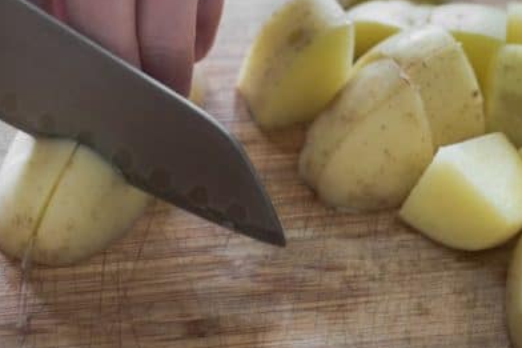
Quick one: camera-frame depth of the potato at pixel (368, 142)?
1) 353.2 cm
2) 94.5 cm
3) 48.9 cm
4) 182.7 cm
3)
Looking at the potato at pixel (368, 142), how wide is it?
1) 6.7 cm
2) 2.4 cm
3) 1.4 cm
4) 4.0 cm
4)
